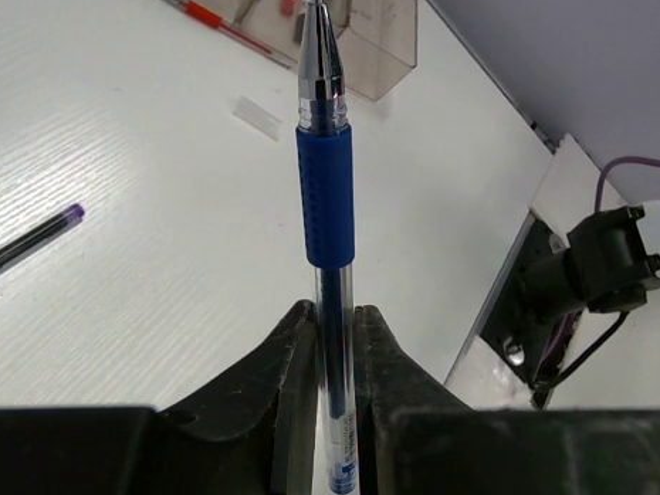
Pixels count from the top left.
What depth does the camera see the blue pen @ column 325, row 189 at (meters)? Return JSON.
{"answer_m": 0.106}

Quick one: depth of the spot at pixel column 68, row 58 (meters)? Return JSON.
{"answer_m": 0.397}

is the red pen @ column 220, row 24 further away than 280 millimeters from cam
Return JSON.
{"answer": true}

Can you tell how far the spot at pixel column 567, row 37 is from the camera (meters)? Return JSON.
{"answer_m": 0.685}

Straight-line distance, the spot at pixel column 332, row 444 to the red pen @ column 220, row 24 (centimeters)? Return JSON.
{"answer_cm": 42.4}

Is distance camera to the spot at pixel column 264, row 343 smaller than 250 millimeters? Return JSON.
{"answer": true}

